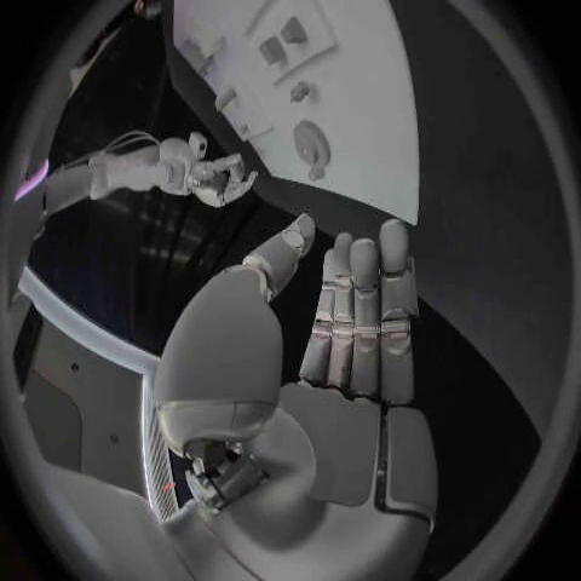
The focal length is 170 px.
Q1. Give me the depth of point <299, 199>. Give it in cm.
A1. Point <299, 199> sits about 37.0 centimeters away.

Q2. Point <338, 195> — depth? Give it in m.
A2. It's roughly 0.245 meters from the lens.

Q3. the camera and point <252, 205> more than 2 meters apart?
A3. No.

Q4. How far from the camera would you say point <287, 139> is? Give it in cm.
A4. Roughly 21.8 centimeters from the viewpoint.

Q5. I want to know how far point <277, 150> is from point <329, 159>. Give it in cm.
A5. Around 12.9 centimeters.

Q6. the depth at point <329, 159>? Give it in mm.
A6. Point <329, 159> sits about 185 millimeters away.

